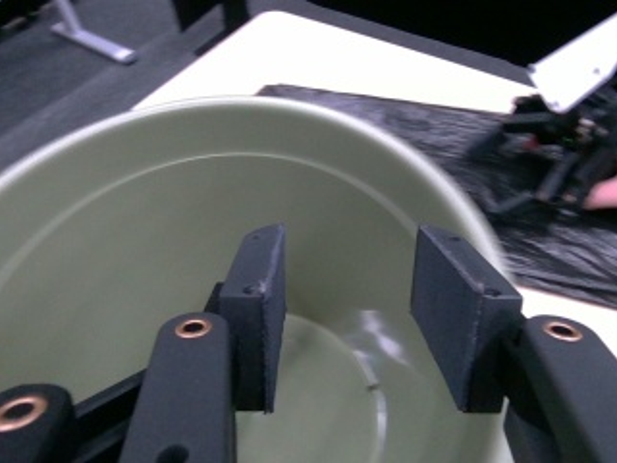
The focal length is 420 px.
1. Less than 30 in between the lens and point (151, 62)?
No
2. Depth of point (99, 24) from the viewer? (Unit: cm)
It's about 189.3 cm away.
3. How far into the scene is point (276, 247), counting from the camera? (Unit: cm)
9.2 cm.
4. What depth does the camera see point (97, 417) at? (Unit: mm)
Looks like 61 mm.
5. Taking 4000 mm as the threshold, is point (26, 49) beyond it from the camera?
No
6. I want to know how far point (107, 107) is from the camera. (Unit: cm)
It's about 153.3 cm away.
